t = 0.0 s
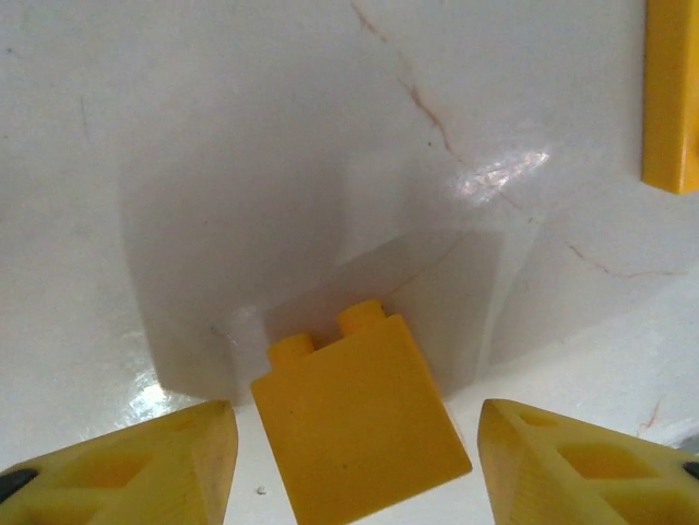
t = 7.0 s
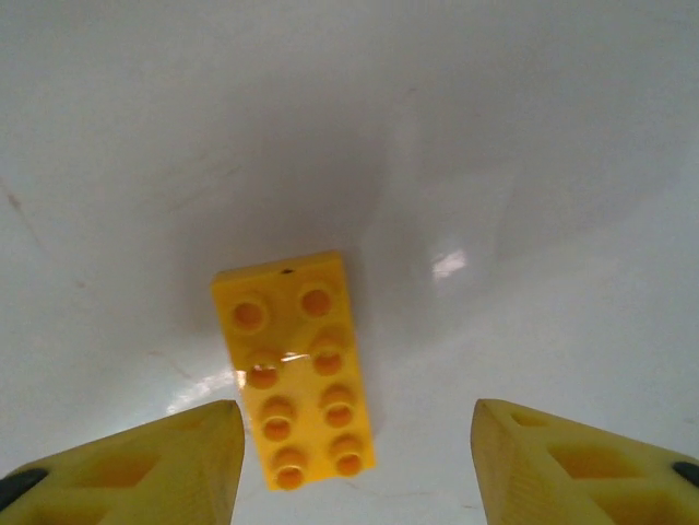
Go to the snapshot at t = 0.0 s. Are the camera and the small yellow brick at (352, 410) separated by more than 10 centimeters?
No.
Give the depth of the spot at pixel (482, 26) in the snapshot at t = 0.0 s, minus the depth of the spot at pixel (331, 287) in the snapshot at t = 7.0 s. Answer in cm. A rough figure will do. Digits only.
-3
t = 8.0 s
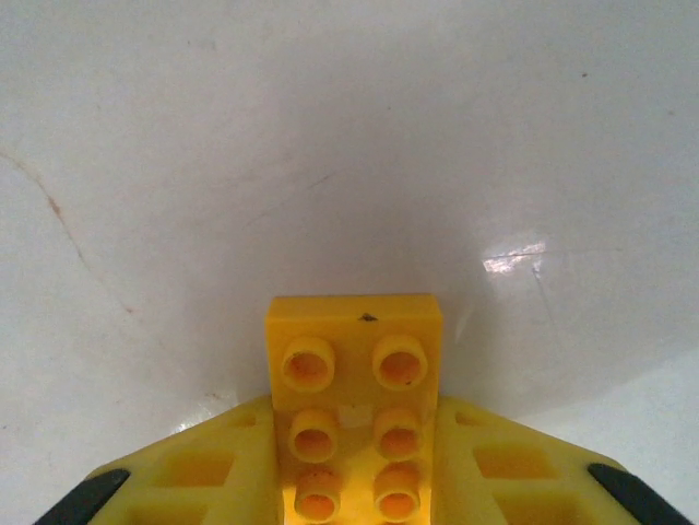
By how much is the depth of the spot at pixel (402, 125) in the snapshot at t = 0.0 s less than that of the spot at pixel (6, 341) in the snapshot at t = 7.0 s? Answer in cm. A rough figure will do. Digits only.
3
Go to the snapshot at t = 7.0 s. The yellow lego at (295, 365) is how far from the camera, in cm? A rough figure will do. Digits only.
11
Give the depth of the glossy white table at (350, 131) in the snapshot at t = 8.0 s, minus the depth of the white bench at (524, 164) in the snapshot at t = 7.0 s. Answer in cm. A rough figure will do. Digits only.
-4
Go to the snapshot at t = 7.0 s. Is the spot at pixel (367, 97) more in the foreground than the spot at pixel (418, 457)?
Yes.
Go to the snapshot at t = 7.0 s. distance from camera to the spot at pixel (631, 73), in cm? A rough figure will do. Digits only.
11
